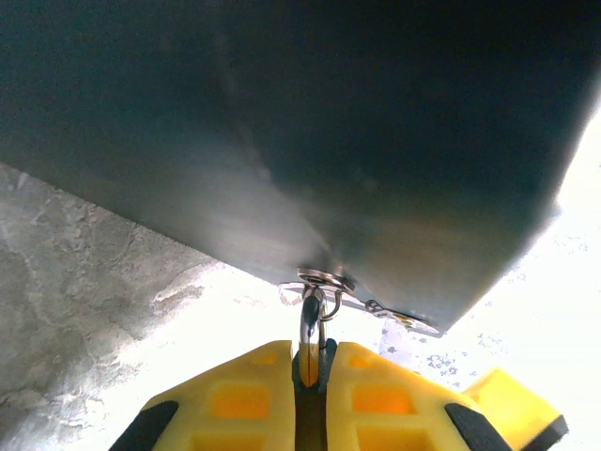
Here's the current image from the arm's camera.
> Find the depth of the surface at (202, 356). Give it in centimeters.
13.2 cm
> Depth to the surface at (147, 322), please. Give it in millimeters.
103 mm
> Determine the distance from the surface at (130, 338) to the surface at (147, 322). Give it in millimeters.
6 mm
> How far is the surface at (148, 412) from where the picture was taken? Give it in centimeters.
6.1 cm
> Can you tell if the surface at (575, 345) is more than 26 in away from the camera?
no
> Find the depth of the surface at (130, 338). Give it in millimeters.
98 mm
